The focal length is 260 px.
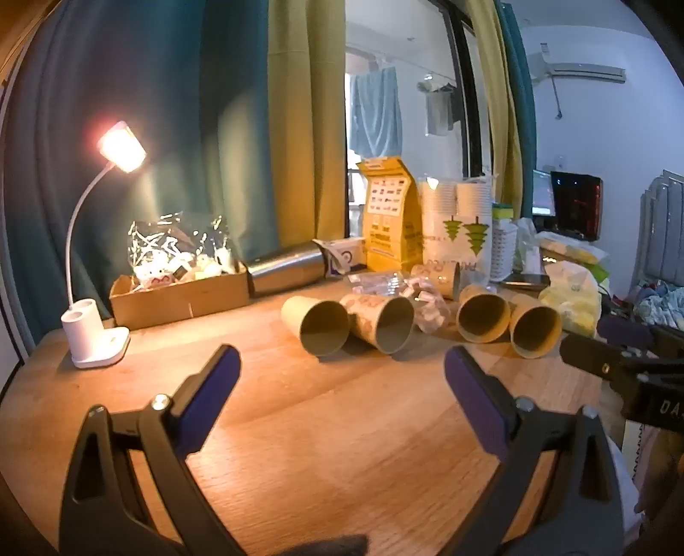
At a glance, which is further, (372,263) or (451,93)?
(451,93)

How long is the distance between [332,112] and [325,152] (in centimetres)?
9.2

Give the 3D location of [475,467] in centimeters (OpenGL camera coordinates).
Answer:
(10.5, -14.7, -14.4)

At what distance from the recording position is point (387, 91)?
133.5cm

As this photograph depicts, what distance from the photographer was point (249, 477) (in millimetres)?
146

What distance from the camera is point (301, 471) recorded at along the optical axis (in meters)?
0.158

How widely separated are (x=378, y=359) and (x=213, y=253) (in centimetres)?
37.0

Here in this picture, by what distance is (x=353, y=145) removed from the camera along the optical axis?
5.444 ft

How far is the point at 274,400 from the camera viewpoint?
236 millimetres

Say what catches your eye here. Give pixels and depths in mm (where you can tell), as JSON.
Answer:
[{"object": "wooden table", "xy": [334, 428], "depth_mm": 202}, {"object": "steel bottle", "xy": [287, 267], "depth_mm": 502}, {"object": "cardboard box", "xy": [180, 295], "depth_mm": 379}, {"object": "lit white desk lamp", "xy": [96, 334]}, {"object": "yellow bag", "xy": [391, 214], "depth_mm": 529}]

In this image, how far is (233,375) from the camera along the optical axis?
100mm

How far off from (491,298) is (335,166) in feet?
1.371

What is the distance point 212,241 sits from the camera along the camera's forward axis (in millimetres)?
473

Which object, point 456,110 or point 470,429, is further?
point 456,110

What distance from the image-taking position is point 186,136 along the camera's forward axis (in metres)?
0.410

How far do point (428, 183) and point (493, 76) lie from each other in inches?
38.66

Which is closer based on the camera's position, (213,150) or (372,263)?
(213,150)

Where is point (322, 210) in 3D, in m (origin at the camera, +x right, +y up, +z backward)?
(-0.038, 0.149, -0.572)
